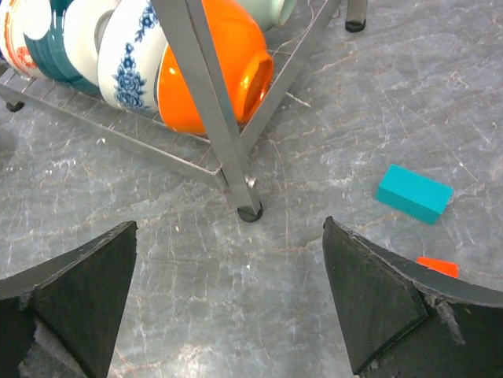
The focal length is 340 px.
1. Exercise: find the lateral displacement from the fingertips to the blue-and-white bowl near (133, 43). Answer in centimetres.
left 7.7 centimetres
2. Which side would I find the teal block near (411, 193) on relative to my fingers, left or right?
right
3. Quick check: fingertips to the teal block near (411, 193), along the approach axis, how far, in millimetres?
85 millimetres
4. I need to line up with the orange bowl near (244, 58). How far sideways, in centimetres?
right 1.0 centimetres
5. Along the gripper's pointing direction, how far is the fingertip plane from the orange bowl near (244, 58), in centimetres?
15.0 centimetres
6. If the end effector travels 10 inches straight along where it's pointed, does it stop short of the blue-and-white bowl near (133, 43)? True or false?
false
